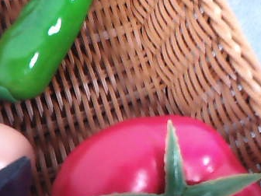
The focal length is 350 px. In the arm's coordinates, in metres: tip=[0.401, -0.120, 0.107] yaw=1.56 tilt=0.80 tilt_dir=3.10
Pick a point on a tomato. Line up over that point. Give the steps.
Tomato: at (159, 194)
Going straight down, the gripper lands at: (157, 165)
Error right in the picture ~ 0.001 m
Error up in the picture ~ -0.010 m
Picture right, in the arm's axes = (cos(yaw), sin(yaw)) = (cos(1.56), sin(1.56)) = (0.011, 1.000)
Picture up, in the arm's axes = (-sin(yaw), cos(yaw)) = (-1.000, 0.011)
Move = error right * picture right + error up * picture up = 0.001 * (0.011, 1.000) + (-0.010) * (-1.000, 0.011) = (0.010, 0.001) m
Target = tip + move = (0.401, -0.120) + (0.010, 0.001) = (0.411, -0.119) m
Length of the move = sqrt(0.010**2 + 0.001**2) = 0.010 m
Lined up before the move (within 0.02 m)? 0.010 < 0.02, so yes
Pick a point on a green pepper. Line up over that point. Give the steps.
Green pepper: at (55, 10)
Going straight down, the gripper lands at: (157, 165)
Error right in the picture ~ -0.052 m
Error up in the picture ~ 0.087 m
Picture right, in the arm's axes = (cos(yaw), sin(yaw)) = (cos(1.56), sin(1.56)) = (0.011, 1.000)
Picture up, in the arm's axes = (-sin(yaw), cos(yaw)) = (-1.000, 0.011)
Move = error right * picture right + error up * picture up = -0.052 * (0.011, 1.000) + 0.087 * (-1.000, 0.011) = (-0.088, -0.051) m
Target = tip + move = (0.401, -0.120) + (-0.088, -0.051) = (0.313, -0.171) m
Length of the move = sqrt((-0.088)**2 + (-0.051)**2) = 0.102 m
Lined up before the move (within 0.02 m)? 0.102 >= 0.02, so no
